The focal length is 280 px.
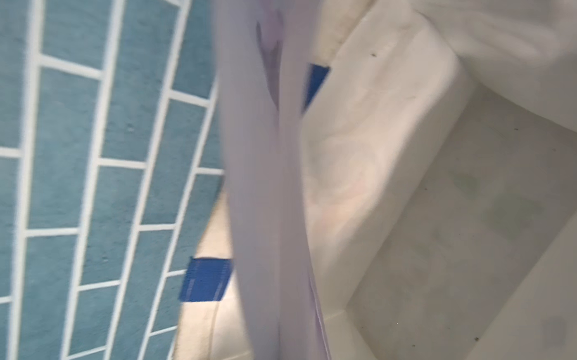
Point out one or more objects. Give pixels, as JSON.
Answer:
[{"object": "pencil pouch", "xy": [259, 172]}]

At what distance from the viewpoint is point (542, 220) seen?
228 millimetres

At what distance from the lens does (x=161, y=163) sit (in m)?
0.238

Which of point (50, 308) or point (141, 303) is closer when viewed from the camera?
point (50, 308)

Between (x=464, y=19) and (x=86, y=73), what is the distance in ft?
0.739

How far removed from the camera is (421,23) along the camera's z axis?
161 millimetres

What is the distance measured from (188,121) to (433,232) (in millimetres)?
253

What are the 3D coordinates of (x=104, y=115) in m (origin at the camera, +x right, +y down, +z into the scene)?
(-0.135, -0.044, 0.194)

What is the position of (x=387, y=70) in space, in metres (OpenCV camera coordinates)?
(0.061, -0.064, 0.176)

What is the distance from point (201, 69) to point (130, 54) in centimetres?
5.3

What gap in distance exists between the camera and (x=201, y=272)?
0.205m

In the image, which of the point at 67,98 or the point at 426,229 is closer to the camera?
the point at 67,98

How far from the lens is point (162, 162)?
23.8 cm

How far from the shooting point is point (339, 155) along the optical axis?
209 millimetres

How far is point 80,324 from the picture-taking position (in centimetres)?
26.4

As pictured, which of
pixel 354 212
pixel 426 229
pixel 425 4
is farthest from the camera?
pixel 426 229

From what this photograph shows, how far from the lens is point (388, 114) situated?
20.9cm

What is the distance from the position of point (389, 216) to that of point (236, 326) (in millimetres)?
181
